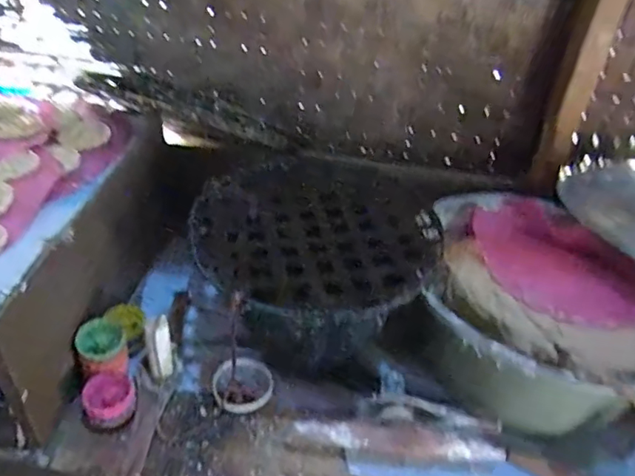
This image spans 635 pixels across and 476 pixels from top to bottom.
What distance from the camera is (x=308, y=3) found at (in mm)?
955

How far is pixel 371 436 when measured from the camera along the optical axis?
67.3 cm

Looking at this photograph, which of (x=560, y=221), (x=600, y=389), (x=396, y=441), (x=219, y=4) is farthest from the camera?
(x=219, y=4)

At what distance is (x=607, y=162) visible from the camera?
3.528ft

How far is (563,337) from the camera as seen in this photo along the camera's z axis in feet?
2.41

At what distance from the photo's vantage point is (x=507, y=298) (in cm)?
77.5

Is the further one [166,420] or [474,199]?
[474,199]

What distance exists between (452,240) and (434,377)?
231 millimetres

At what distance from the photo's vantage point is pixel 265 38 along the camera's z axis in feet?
3.34

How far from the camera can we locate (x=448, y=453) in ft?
2.21

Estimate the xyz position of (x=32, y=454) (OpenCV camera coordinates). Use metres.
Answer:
(-0.374, 0.285, 0.683)

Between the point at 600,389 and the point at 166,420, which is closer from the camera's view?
the point at 600,389

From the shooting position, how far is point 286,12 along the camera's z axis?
3.205 ft

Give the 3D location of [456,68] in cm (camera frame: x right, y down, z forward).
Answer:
(26.4, -32.4, 99.3)

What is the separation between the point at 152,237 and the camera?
95.9 centimetres

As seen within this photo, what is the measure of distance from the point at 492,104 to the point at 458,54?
12.1cm

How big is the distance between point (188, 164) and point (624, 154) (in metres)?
0.88

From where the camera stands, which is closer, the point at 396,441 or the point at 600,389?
the point at 600,389

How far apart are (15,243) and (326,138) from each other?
666mm

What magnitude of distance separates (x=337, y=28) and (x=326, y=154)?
271mm

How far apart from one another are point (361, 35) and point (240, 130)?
1.036 feet

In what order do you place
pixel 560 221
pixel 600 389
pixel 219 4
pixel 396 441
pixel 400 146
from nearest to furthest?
pixel 600 389 < pixel 396 441 < pixel 560 221 < pixel 219 4 < pixel 400 146

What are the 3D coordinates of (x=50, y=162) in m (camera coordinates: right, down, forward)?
(-0.395, -0.111, 0.773)
